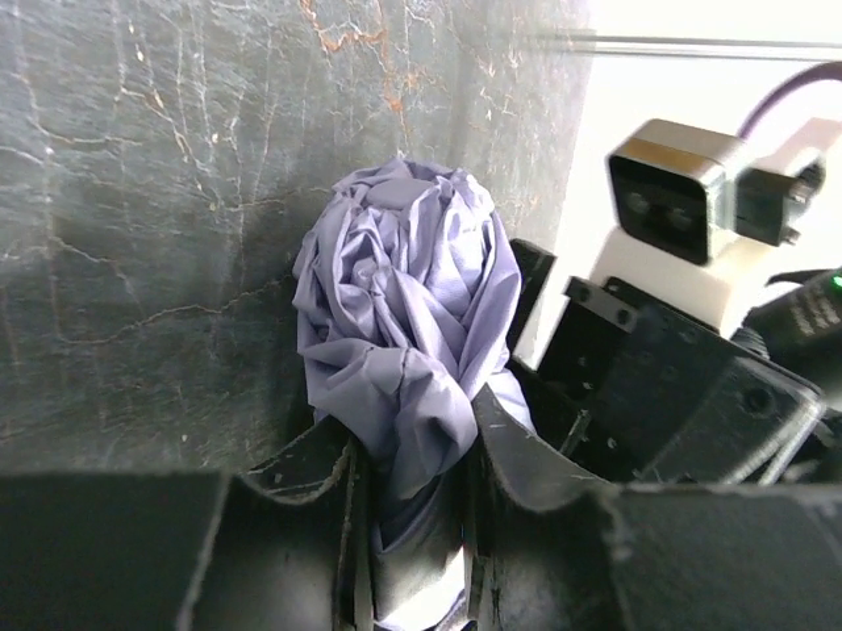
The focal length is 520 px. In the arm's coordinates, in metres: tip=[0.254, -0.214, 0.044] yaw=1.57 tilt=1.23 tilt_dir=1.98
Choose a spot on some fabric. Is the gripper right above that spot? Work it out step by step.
Fabric: pixel (408, 275)
Where the gripper would land: (300, 358)
Error right in the image ≈ -0.015 m (as if seen from straight overhead; perspective puts the point's pixel right of the landing spot)
Error up in the image ≈ 0.040 m
Image right, in the arm's axes = (cos(yaw), sin(yaw)) = (cos(1.57), sin(1.57)) = (0.001, 1.000)
Image up, in the arm's axes = (-sin(yaw), cos(yaw)) = (-1.000, 0.001)
Move = error right · image right + error up · image up = -0.015 · (0.001, 1.000) + 0.040 · (-1.000, 0.001) = (-0.040, -0.015) m
Target = tip + move = (0.254, -0.214) + (-0.040, -0.015) = (0.214, -0.229) m
Length of the move = √((-0.040)² + (-0.015)²) = 0.043 m
Lined up (within 0.02 m)? 0.043 ≥ 0.02, so no
